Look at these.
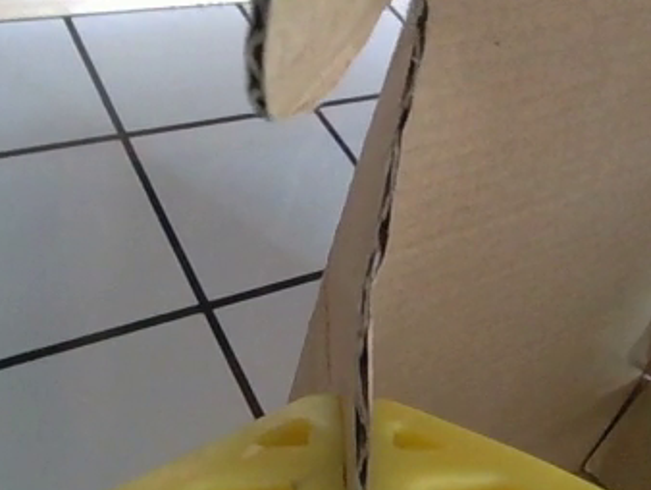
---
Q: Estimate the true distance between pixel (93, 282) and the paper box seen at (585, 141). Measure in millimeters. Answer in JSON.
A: {"result_mm": 209}
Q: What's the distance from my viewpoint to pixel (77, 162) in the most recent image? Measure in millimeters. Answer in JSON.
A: {"result_mm": 325}
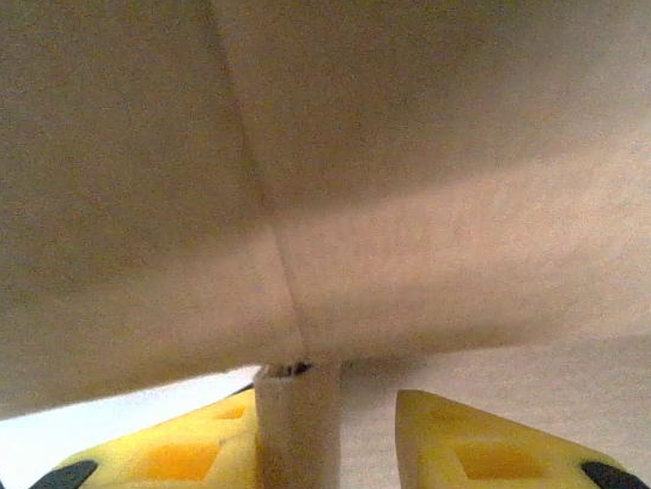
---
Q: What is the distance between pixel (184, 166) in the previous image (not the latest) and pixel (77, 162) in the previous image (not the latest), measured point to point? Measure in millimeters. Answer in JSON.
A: {"result_mm": 45}
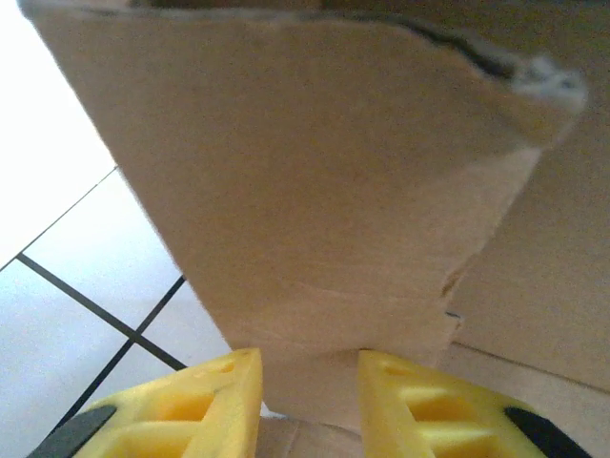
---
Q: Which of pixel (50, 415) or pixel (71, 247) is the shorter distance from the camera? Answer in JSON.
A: {"result": "pixel (50, 415)"}
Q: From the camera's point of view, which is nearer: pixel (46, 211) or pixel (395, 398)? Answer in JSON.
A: {"result": "pixel (395, 398)"}
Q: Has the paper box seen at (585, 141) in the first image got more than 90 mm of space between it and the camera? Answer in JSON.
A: {"result": true}
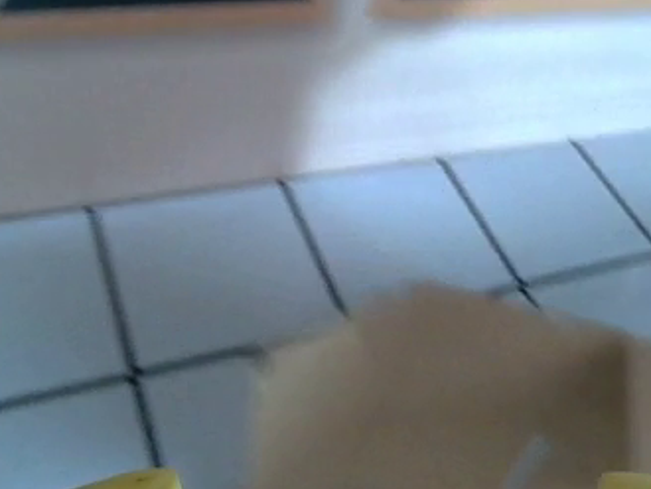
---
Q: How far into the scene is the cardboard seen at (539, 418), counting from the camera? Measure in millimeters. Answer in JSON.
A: {"result_mm": 230}
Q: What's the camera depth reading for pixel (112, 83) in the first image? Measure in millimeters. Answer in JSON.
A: {"result_mm": 364}
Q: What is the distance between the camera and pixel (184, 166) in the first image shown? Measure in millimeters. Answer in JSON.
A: {"result_mm": 338}
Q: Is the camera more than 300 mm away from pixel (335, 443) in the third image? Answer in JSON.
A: {"result": false}
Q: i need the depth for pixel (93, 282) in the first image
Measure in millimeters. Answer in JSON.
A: {"result_mm": 287}
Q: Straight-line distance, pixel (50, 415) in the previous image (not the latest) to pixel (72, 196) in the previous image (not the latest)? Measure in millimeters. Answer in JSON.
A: {"result_mm": 127}
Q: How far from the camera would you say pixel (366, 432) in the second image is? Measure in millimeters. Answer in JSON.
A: {"result_mm": 116}
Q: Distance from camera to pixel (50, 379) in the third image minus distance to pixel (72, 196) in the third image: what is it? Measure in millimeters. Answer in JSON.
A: {"result_mm": -61}
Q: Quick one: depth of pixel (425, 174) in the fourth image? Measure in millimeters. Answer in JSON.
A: {"result_mm": 452}
